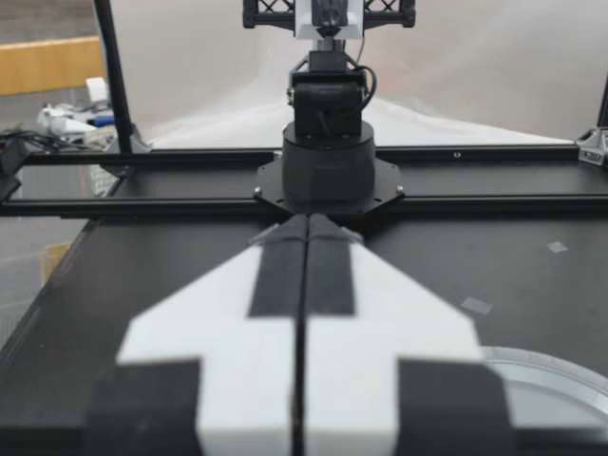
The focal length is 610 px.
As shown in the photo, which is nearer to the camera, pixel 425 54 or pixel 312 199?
pixel 312 199

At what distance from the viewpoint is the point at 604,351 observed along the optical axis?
563 millimetres

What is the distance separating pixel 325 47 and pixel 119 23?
14.20 inches

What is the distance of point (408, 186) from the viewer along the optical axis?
0.88 metres

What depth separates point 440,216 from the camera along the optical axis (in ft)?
2.62

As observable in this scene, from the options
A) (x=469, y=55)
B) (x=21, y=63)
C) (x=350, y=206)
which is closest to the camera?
(x=350, y=206)

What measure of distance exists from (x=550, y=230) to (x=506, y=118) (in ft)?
1.22

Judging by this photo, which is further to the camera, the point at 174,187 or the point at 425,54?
the point at 425,54

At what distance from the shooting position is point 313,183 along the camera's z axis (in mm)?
771

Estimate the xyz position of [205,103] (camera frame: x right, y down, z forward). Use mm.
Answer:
(-158, -221, 1002)

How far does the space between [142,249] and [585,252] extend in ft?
1.74

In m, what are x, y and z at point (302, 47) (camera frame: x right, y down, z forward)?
(0.002, -0.317, 1.015)

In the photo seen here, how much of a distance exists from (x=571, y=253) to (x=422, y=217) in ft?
0.61

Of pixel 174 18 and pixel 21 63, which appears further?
pixel 21 63

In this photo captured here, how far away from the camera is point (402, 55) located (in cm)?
110.6

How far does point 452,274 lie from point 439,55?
548 mm

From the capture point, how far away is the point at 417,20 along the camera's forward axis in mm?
1062

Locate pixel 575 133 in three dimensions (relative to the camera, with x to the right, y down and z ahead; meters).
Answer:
(0.463, -0.175, 1.022)

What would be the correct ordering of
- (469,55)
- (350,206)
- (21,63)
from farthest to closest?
(21,63), (469,55), (350,206)

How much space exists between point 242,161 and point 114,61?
242 mm

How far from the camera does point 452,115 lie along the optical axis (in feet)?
3.66

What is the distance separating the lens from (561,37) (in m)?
0.97

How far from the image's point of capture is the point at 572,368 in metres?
0.54
